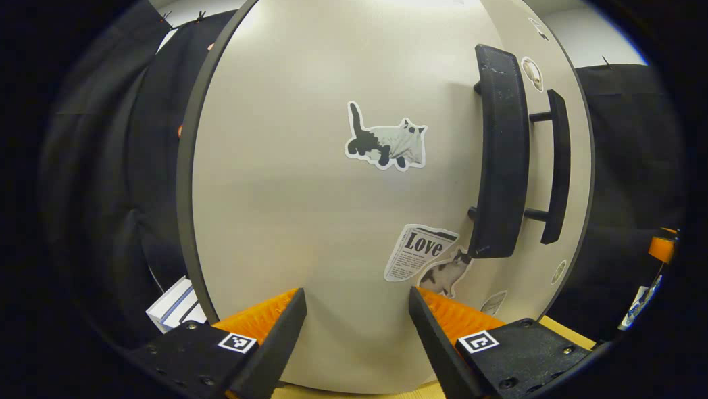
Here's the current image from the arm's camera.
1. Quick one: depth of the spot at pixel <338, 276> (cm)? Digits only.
14.8
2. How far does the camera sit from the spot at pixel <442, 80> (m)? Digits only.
0.125
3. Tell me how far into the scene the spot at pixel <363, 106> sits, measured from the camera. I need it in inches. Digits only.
5.1
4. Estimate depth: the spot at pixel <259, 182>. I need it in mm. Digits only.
141
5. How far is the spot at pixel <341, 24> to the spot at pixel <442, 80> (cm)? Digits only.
9.9
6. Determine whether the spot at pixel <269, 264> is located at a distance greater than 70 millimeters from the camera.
Yes.
